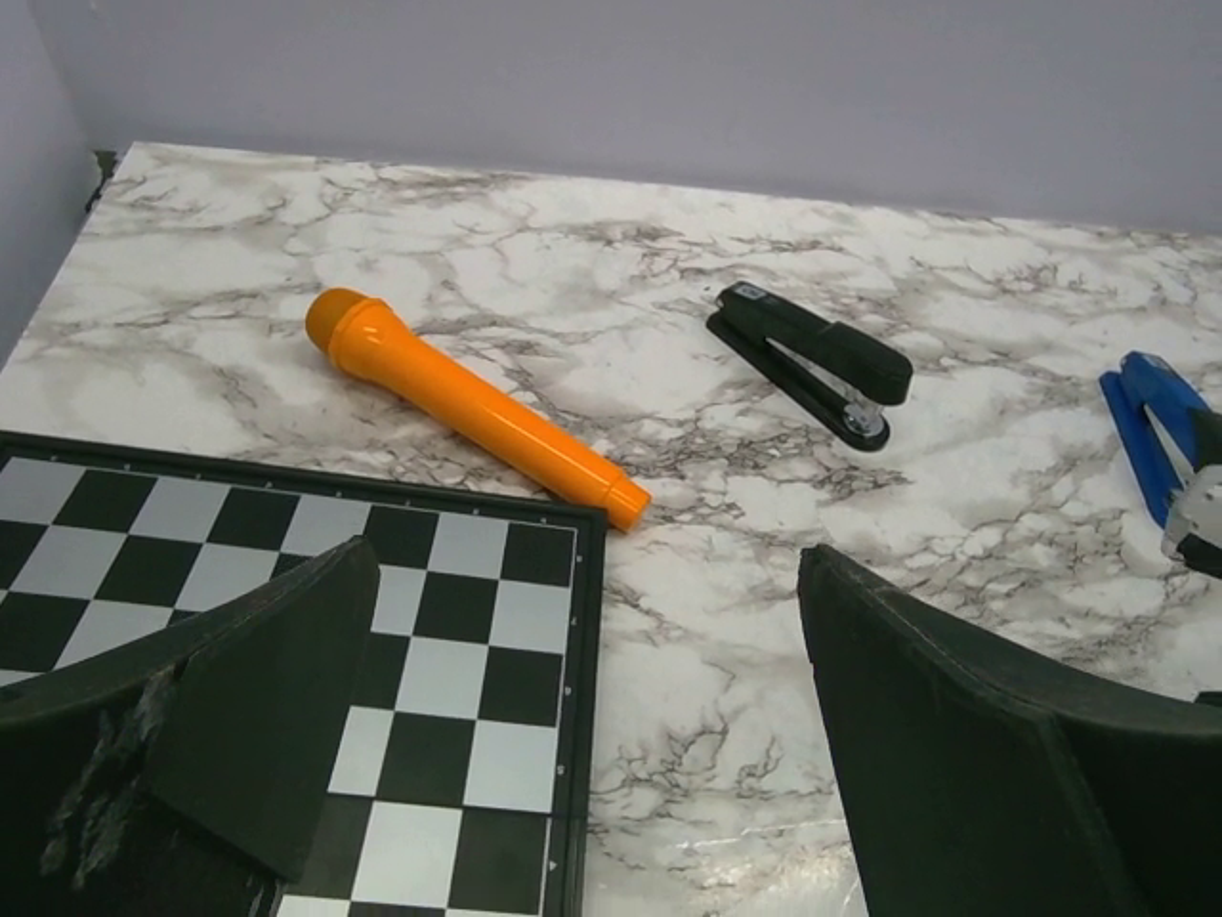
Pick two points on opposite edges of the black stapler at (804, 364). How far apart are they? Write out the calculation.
Actual span ≈ 5.7 cm
Edges: (789, 396), (827, 321)
Span in the image = √((827 − 789)² + (396 − 321)²) = 84 px
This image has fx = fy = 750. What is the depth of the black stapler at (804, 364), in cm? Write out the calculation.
Distance from the camera = focal length × actual span / span in the image = 750 × 5.7 / 84 = 50.9 cm
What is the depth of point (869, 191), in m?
0.699
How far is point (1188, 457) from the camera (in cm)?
48.3
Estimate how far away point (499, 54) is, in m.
0.574
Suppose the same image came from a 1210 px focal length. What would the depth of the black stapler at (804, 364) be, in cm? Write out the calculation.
Distance from the camera = focal length × actual span / span in the image = 1210 × 5.7 / 84 = 82.1 cm
